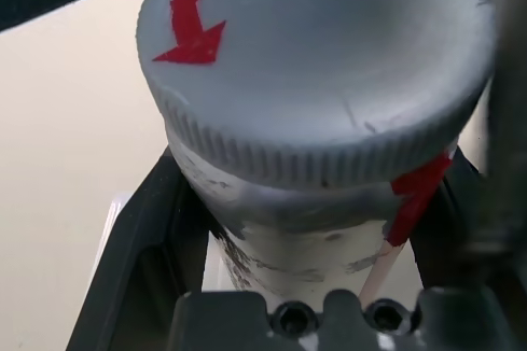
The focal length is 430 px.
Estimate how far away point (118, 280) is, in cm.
7.3
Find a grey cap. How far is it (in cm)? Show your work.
Position in the image: (316, 48)
Edges: (139, 51), (493, 51)
Apparent span = 493 - 139 = 354 px
True span ≈ 5.4 cm
Depth = focal length × true span / apparent span = 430 × 5.4 / 354 = 6.6 cm
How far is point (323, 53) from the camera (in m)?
0.063
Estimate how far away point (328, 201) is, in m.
0.067
